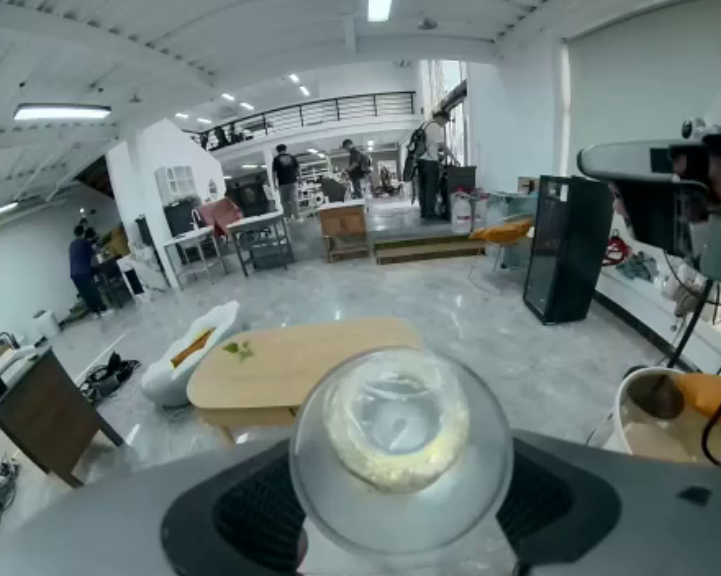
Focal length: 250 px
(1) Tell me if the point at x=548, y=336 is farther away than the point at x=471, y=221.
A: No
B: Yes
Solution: A
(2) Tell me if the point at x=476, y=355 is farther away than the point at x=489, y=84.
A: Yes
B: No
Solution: B
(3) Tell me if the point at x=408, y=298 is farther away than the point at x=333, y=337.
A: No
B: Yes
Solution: B
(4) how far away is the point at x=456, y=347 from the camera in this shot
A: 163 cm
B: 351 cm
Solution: A
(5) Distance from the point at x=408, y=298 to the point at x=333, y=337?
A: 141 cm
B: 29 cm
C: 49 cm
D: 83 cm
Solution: A
